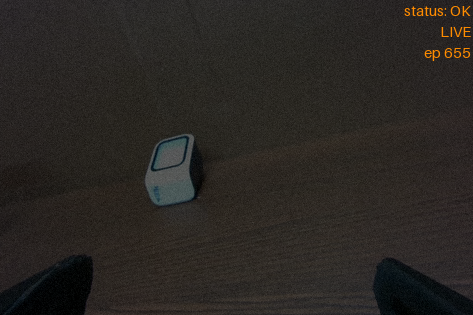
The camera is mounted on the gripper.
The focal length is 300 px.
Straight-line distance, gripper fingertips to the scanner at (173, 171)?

The scanner at (173, 171) sits 44.8 centimetres from the gripper's fingertips.

